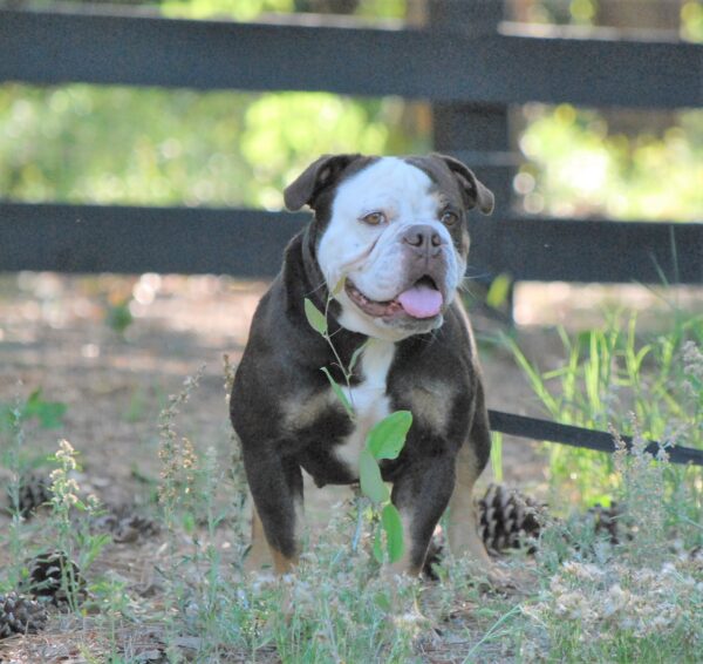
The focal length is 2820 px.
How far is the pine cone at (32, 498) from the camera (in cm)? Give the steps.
Opposite edges: (45, 476), (19, 512)
Actual span ≈ 12.7 cm
Span in the image = sqrt((45 - 19)^2 + (512 - 476)^2) = 44 px
Depth = focal length * actual span / span in the image = 2820 * 12.7 / 44 = 814.0 cm
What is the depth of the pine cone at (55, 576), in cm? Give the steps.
Opposite edges: (23, 584), (86, 584)
Actual span ≈ 14.2 cm
Span in the image = 86 - 23 = 63 px
Depth = focal length * actual span / span in the image = 2820 * 14.2 / 63 = 635.6 cm
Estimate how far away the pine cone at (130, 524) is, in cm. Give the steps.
Opposite edges: (102, 509), (147, 537)
Actual span ≈ 14.4 cm
Span in the image = sqrt((147 - 102)^2 + (537 - 509)^2) = 53 px
Depth = focal length * actual span / span in the image = 2820 * 14.4 / 53 = 766.2 cm
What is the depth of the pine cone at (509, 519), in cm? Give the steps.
Opposite edges: (495, 483), (495, 555)
Actual span ≈ 19.5 cm
Span in the image = 555 - 483 = 72 px
Depth = focal length * actual span / span in the image = 2820 * 19.5 / 72 = 763.8 cm
